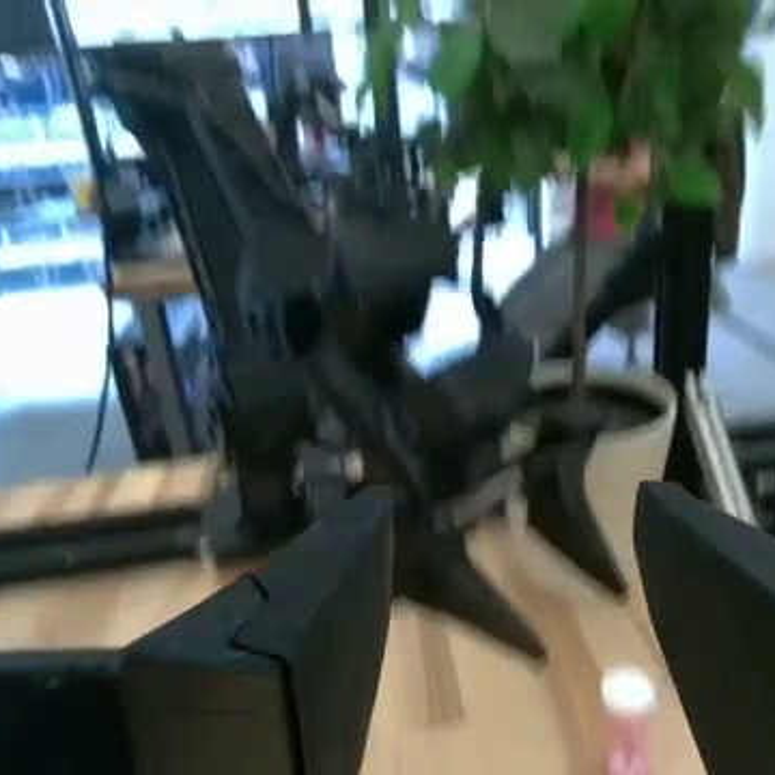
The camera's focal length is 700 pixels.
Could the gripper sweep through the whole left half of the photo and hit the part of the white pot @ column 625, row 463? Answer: no
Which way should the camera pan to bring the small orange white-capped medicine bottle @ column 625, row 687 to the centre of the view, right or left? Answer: right
